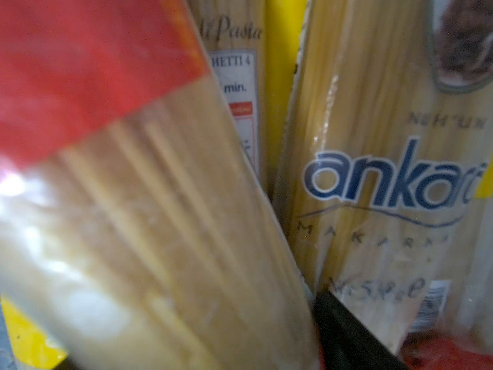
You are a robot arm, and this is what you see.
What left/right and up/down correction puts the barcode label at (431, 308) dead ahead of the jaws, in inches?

4.7 inches to the right and 1.5 inches down should do it.

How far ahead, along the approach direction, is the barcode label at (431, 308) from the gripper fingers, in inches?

About 0.8 inches.

